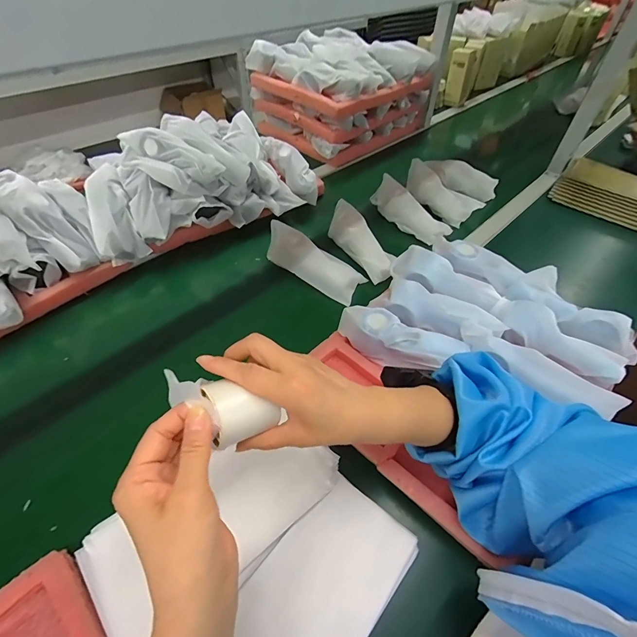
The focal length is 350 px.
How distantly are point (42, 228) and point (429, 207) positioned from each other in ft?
2.520

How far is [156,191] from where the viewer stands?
643 mm

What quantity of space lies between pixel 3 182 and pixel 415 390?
2.400 feet

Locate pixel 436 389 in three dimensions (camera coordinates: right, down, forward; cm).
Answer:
(12.5, 7.5, 36.8)

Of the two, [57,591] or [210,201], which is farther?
[210,201]

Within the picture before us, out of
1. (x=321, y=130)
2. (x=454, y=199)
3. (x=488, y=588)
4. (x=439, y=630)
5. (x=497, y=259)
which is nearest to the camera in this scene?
(x=488, y=588)

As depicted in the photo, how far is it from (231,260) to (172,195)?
0.175 m

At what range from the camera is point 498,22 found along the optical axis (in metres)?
1.334

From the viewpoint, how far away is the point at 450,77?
1.223m

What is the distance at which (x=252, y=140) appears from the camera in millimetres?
750

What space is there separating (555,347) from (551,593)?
0.347 meters

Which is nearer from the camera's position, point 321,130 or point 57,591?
point 57,591

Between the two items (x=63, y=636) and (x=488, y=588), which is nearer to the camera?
(x=488, y=588)

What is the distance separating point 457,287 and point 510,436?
0.263 metres

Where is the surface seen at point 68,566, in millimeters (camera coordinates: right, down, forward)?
(-246, 244, 340)

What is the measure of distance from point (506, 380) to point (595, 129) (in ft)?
5.318

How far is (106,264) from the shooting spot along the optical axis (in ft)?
2.054

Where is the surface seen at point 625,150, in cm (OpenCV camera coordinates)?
(95.2, -52.1, 107.2)

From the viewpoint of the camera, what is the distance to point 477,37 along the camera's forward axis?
1263 millimetres

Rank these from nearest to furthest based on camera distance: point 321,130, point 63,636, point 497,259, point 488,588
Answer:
point 488,588 → point 63,636 → point 497,259 → point 321,130

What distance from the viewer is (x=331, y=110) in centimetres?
85.3

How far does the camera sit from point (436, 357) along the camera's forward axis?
476mm

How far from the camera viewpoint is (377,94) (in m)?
0.889
